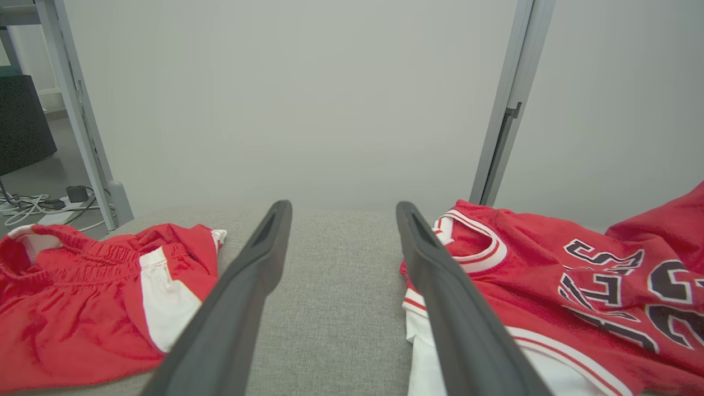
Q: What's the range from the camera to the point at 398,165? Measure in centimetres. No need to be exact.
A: ~66cm
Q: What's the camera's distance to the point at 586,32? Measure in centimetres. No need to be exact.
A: ~51cm
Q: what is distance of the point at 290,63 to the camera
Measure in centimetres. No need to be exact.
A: ~58cm
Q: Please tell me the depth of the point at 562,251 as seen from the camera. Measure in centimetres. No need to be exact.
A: ~28cm
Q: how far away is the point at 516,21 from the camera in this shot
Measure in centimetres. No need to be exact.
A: ~51cm
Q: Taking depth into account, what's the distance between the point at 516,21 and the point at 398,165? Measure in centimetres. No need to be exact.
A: ~37cm
